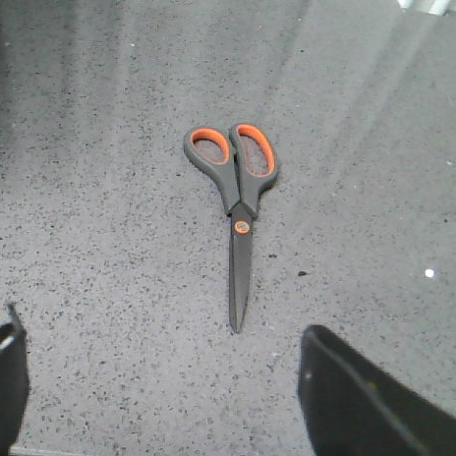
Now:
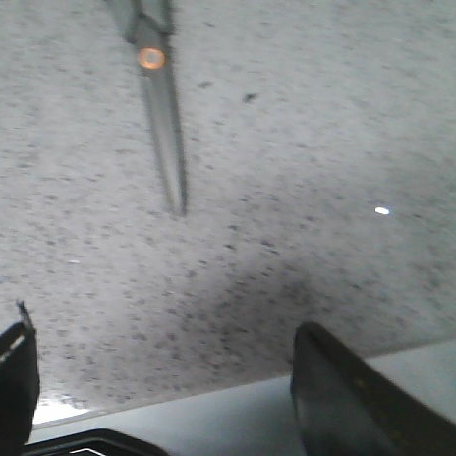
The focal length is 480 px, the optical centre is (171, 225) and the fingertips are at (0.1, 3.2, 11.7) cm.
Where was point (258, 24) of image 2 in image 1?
[315, 234]
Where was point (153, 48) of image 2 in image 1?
[244, 222]
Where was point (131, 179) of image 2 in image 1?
[206, 296]
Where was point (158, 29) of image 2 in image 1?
[250, 214]
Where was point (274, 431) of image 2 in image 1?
out of view
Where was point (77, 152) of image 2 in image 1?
[172, 267]
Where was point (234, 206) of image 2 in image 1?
[277, 339]
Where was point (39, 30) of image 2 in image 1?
[169, 191]
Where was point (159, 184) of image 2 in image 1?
[225, 306]
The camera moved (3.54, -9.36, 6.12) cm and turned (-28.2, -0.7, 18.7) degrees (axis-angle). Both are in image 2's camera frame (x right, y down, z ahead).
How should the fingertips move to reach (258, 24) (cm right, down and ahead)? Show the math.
Match in image 1: (315, 234)
Lens distortion: small
Without the rotation = (315, 234) rotated by (28.2, 0.7, -18.7) degrees = (295, -76)
Parallax in y = -76 - 24 = -100 px
Pixels from centre = -76 - 225 = -301 px
Depth = (focal length · move down - pixels from centre · move ahead) / parallax = (480 · (-9.36) - (-301) · 6.12) / (-100) = (-4492.8 - (-1842.12)) / (-100) = -2650.68 / (-100) = 26.5 cm
Right of the camera = (x - centre x) · depth / focal length = (258 - 171) · 26.5 / 480 = 4.8 cm
Down from the camera = (y - centre y) · depth / focal length = (24 - 225) · 26.5 / 480 = -11.1 cm
Offset = (right, down, depth) - fingertips = (4.8, -11.1, 26.5) - (0.1, 3.2, 11.7) = (4.7, -14.3, 14.8) cm
Between the fingers? no
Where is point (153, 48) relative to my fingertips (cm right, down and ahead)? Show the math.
Match in image 1: (244, 222)
Lens distortion: small
Without the rotation = (244, 222) rotated by (28.2, 0.7, -18.7) degrees = (213, -62)
Parallax in y = -62 - 48 = -110 px
Pixels from centre = -62 - 225 = -287 px
Depth = (focal length · move down - pixels from centre · move ahead) / parallax = (480 · (-9.36) - (-287) · 6.12) / (-110) = (-4492.8 - (-1756.44)) / (-110) = -2736.36 / (-110) = 24.9 cm
Right of the camera = (x - centre x) · depth / focal length = (153 - 171) · 24.9 / 480 = -0.9 cm
Down from the camera = (y - centre y) · depth / focal length = (48 - 225) · 24.9 / 480 = -9.2 cm
Offset = (right, down, depth) - fingertips = (-0.9, -9.2, 24.9) - (0.1, 3.2, 11.7) = (-1.0, -12.4, 13.2) cm
Between the fingers? no
